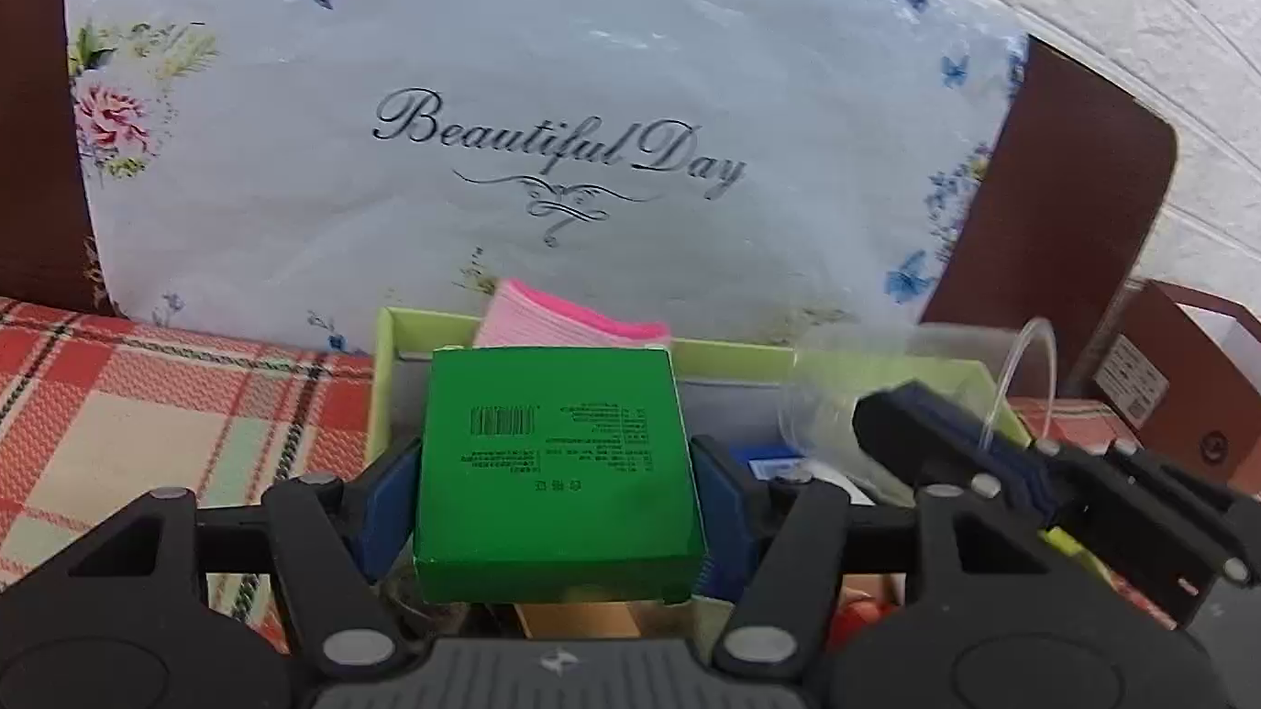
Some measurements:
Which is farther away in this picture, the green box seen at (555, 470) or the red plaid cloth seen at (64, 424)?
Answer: The red plaid cloth
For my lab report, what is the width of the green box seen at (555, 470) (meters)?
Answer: 0.055m
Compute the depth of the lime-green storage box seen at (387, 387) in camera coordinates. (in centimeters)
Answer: 21.8cm
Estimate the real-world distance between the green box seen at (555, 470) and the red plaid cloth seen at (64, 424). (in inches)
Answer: 10.8in
